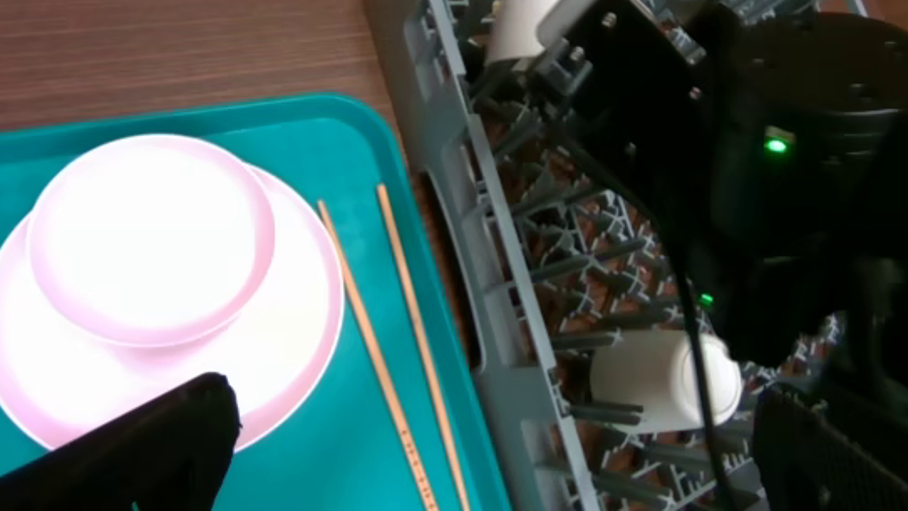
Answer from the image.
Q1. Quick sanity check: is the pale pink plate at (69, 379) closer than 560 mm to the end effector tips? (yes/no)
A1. yes

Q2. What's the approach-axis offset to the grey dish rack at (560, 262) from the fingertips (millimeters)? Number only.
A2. 291

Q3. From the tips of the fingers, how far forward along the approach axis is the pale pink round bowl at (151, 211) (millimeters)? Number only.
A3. 232

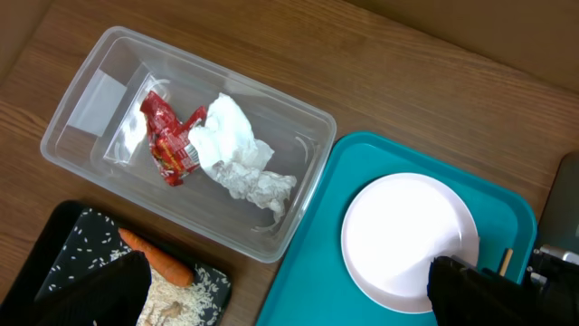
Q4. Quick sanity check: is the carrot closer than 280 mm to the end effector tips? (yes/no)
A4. no

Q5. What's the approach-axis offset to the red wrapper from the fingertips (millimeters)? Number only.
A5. 304

